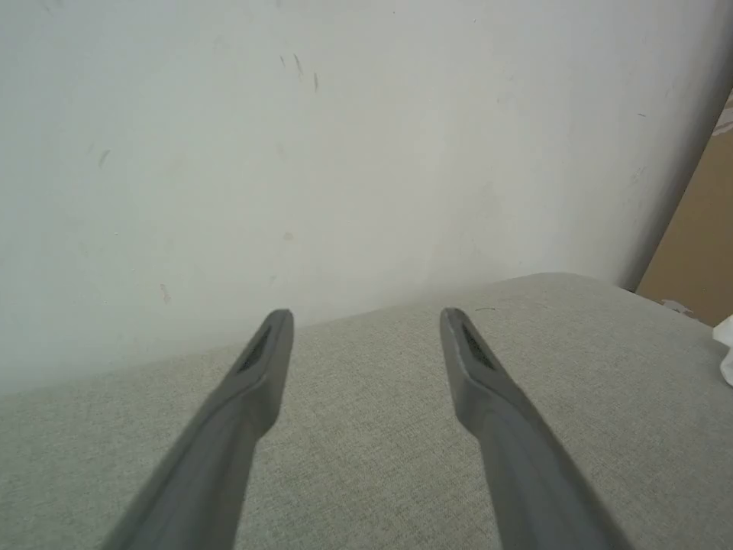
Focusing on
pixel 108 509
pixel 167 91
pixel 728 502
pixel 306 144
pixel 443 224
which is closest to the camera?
pixel 108 509

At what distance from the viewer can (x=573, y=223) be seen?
71.0cm

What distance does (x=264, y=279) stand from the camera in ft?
1.378

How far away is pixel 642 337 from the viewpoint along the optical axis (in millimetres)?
375

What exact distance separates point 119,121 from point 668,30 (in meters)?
0.826

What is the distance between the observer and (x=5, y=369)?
32.9 cm

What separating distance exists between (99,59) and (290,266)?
0.803 feet

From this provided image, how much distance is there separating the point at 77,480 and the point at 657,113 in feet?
3.175

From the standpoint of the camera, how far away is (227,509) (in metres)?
0.063

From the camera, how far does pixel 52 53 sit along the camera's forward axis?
25.3cm

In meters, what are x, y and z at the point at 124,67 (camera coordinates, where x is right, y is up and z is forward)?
(-0.182, 0.156, 0.277)

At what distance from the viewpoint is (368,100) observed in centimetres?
38.5

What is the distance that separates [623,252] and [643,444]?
0.819m

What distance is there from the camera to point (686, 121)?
769 mm

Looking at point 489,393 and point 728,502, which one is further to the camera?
point 728,502

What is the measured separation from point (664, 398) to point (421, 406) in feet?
0.656

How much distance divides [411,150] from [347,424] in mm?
325

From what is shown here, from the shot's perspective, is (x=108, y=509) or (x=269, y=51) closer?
(x=108, y=509)

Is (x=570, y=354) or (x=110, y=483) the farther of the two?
(x=570, y=354)

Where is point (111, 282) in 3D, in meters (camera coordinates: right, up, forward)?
(-0.230, -0.007, 0.344)

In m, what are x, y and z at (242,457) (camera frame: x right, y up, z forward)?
(-0.023, -0.034, 0.071)

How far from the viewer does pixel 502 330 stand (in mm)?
359

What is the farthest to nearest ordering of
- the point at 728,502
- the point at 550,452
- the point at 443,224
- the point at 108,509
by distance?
the point at 443,224
the point at 728,502
the point at 108,509
the point at 550,452
